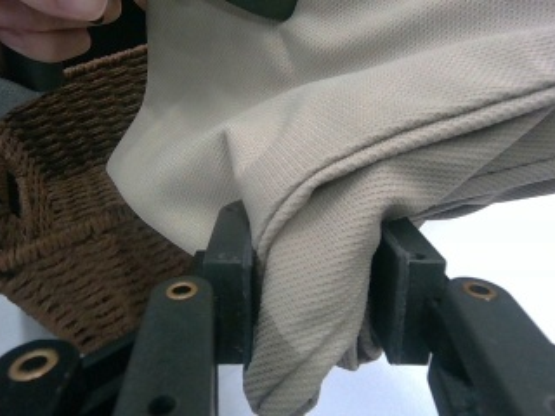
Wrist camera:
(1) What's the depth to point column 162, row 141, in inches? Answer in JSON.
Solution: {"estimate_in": 5.9}
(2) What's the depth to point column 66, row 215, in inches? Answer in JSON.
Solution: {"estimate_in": 15.4}
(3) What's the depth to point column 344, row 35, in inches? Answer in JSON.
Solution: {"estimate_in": 3.8}
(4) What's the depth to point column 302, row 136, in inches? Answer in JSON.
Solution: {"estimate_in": 3.3}
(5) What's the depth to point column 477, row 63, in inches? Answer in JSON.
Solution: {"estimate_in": 3.0}
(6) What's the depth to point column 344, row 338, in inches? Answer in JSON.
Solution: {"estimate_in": 3.1}
